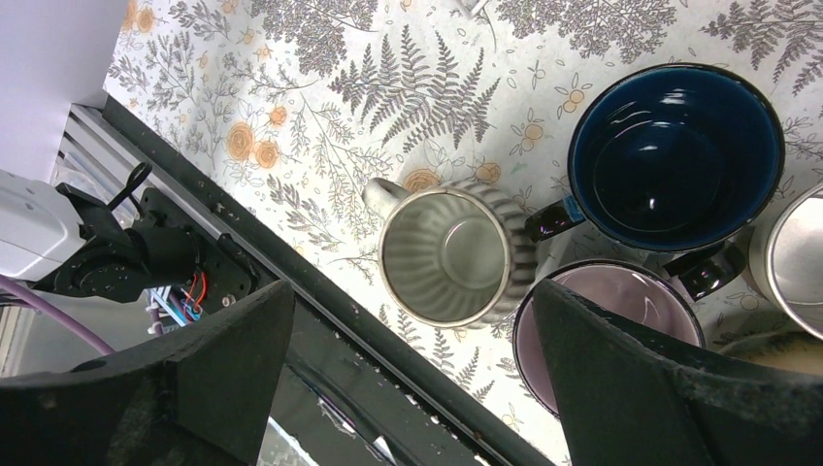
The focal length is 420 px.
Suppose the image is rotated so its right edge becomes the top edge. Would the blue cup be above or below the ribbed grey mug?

above

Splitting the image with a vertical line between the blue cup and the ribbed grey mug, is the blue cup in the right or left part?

right

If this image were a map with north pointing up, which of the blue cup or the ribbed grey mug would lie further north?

the blue cup

